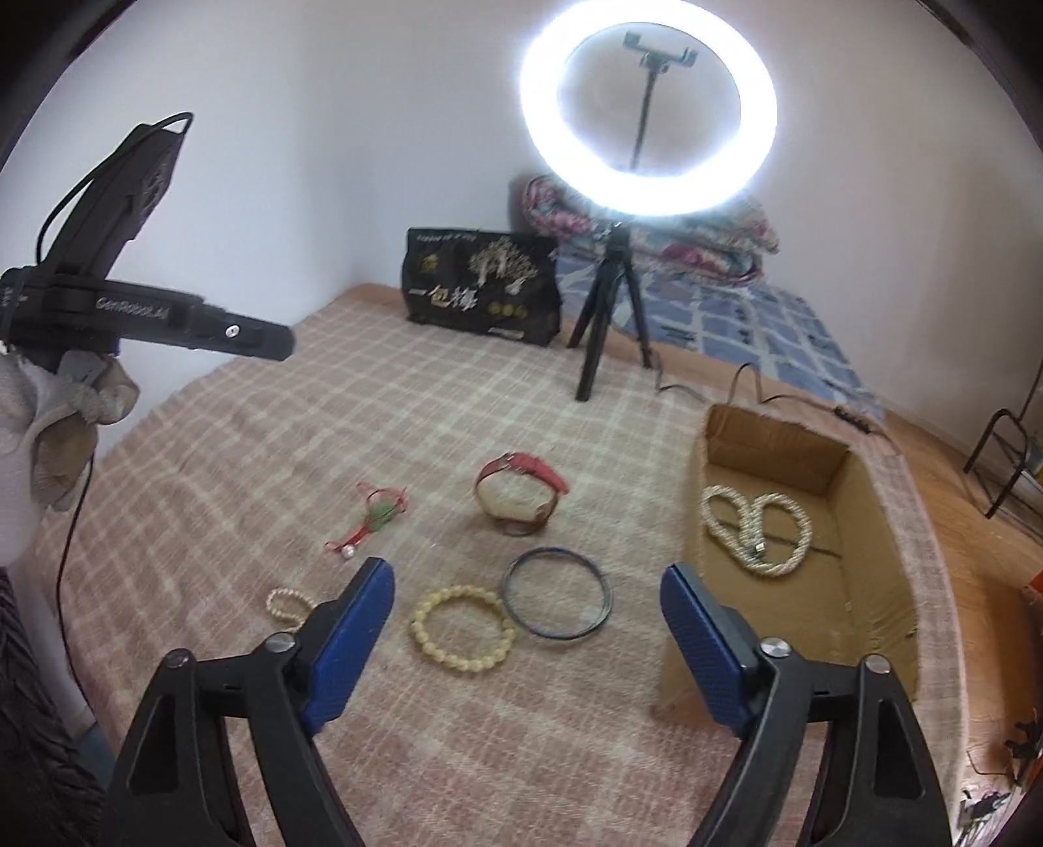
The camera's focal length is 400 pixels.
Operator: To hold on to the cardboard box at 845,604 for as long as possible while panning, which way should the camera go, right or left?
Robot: Right.
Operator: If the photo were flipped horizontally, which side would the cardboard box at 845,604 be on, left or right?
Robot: Left.
